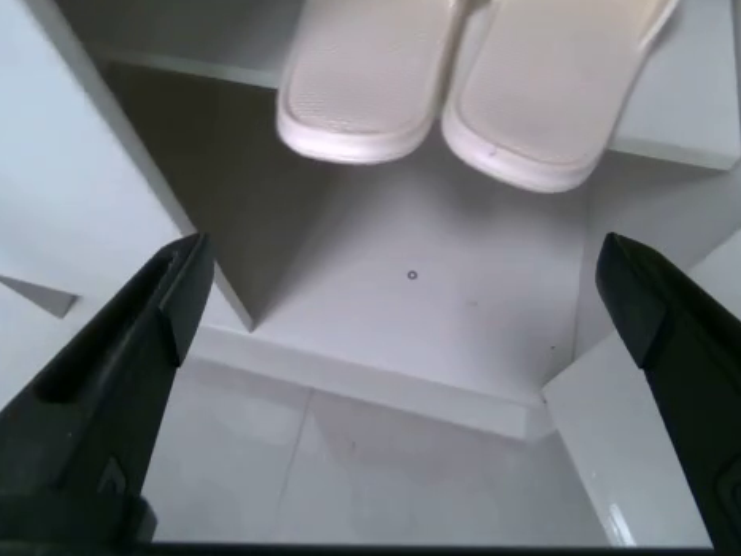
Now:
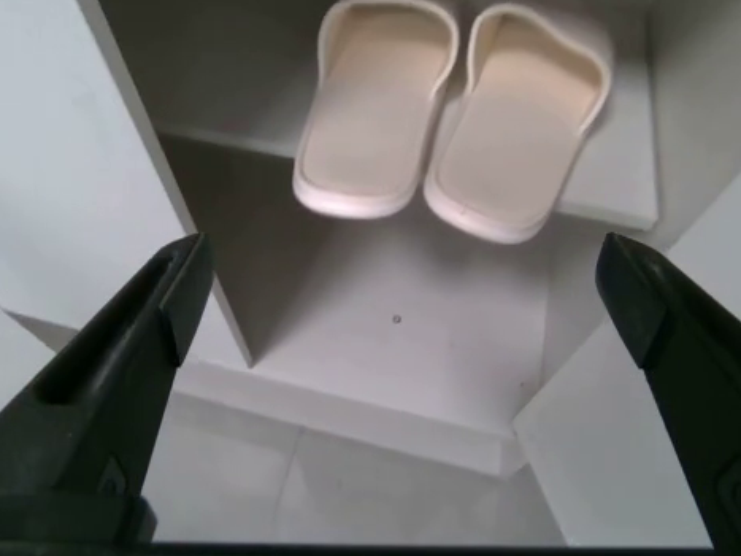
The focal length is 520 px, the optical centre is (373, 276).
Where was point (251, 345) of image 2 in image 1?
[251, 308]
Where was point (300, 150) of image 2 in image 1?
[285, 79]
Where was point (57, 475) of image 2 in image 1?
on the gripper
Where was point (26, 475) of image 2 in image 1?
on the gripper
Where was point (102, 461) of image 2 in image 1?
on the gripper
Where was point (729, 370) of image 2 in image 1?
on the gripper
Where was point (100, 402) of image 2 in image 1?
on the gripper
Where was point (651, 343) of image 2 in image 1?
on the gripper
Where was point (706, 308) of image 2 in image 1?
on the gripper
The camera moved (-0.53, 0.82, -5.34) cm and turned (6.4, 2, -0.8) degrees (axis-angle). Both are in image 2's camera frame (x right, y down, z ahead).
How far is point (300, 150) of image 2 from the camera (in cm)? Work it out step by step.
In image 1: (285, 79)
Lens distortion: small
Without the rotation = (285, 79) rotated by (-6.4, -2, 0.8) degrees = (272, 141)
Parallax in x = 272 - 300 = -28 px
Pixels from centre = 272 - 373 = -101 px
Depth = (focal length * move right - pixels from centre * move ahead) / parallax = (520 * (-0.53) - (-101) * (-5.34)) / (-28) = (-275.6 - 539.34) / (-28) = -814.94 / (-28) = 29.1 cm
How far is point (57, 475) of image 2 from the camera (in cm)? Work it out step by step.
In image 1: it moves with the camera, so can't triangulate
Estimated depth ≈ 6.2 cm
